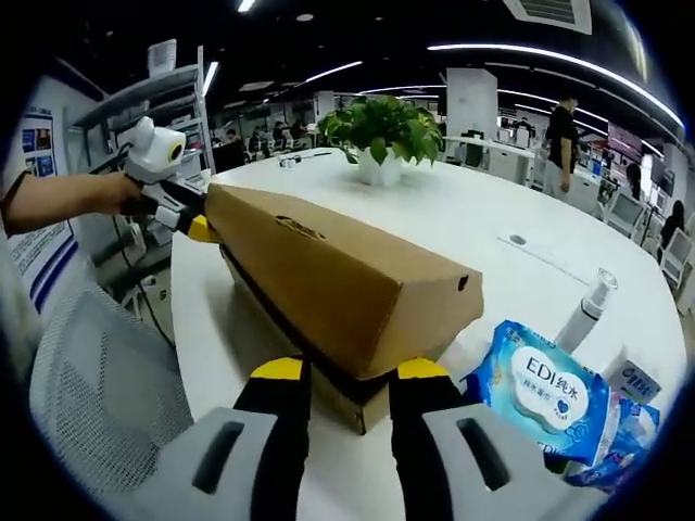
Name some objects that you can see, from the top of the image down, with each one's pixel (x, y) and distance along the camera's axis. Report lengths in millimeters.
white pillar: [471, 93]; 3722 mm
white pillar: [324, 102]; 5522 mm
green potted plant: [380, 134]; 560 mm

